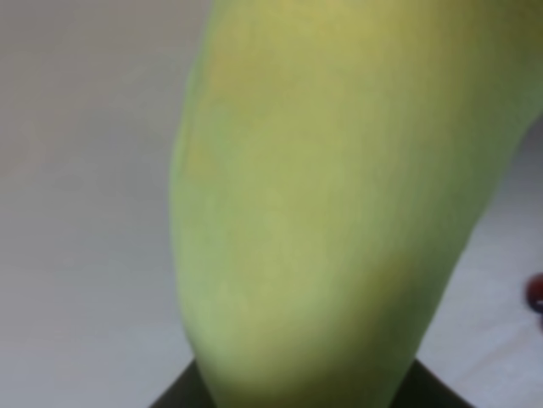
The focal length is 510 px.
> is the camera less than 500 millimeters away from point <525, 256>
Yes
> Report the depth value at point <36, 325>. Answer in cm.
Around 26.1 centimeters
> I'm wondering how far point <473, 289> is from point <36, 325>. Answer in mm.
Around 220 millimeters
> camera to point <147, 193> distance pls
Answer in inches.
Around 9.7 inches
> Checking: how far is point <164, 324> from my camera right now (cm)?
Around 26.1 centimeters
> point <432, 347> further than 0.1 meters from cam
Yes
